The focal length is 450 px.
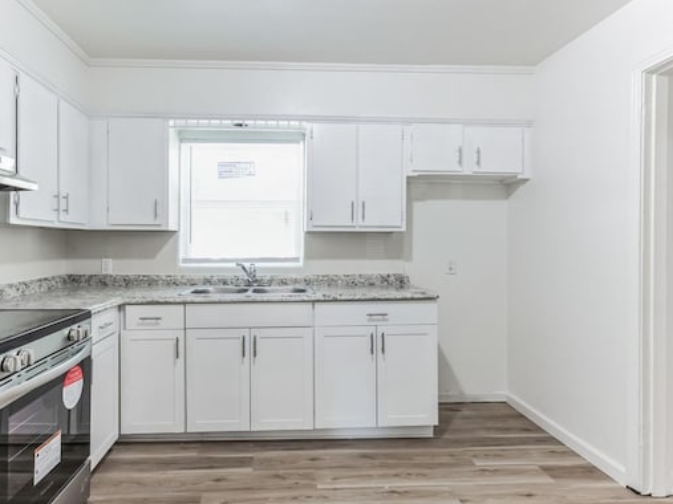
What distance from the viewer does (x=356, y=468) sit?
8.43 feet

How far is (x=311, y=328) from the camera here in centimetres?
290

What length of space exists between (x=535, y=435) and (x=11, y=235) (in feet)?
11.7

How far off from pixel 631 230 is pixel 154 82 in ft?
10.3

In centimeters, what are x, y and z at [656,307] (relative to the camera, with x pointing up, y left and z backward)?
(-28, -162, -243)

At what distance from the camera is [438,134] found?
342 cm

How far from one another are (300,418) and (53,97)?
249 centimetres

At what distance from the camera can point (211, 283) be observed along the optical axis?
134 inches

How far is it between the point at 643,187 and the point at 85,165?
11.0 ft

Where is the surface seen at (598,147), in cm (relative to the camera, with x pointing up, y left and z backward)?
(61, -152, -278)

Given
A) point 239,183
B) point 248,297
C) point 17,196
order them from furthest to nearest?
point 239,183, point 248,297, point 17,196

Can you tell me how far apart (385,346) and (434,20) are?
2.02 meters

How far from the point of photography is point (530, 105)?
3522 millimetres

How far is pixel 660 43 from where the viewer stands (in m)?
2.39

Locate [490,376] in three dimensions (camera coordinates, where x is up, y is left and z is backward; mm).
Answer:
(-1009, -1240, -3757)

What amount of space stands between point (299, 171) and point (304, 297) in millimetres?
1205

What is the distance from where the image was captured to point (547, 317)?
3255 millimetres

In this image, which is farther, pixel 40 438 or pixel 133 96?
pixel 133 96

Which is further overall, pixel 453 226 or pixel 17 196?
pixel 453 226

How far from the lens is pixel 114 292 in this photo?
302 centimetres

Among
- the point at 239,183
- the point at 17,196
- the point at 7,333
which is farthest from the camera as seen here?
the point at 239,183

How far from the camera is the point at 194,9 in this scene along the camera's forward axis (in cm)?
253

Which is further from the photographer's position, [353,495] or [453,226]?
[453,226]
